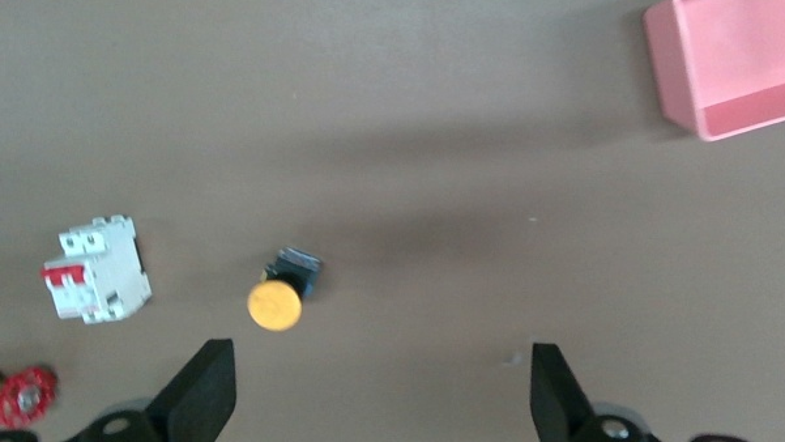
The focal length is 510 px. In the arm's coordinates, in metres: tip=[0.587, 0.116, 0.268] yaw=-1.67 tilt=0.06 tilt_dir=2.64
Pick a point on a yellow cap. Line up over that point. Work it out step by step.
Yellow cap: pixel (274, 304)
Spot straight below the gripper: (412, 187)
Gap right in the picture ≈ -0.102 m
Gap up in the picture ≈ -0.072 m
Picture right, in the arm's axes = (cos(yaw), sin(yaw)) = (cos(-1.67), sin(-1.67)) = (-0.099, -0.995)
Picture up, in the arm's axes = (-sin(yaw), cos(yaw)) = (0.995, -0.099)
Move = gap right · picture right + gap up · picture up = -0.102 · (-0.099, -0.995) + (-0.072) · (0.995, -0.099) = (-0.062, 0.109) m
New position = tip + move = (0.587, 0.116) + (-0.062, 0.109) = (0.525, 0.225) m
Distance to move = √((-0.062)² + 0.109²) = 0.125 m
Lined up already (within 0.02 m)? 0.125 ≥ 0.02, so no
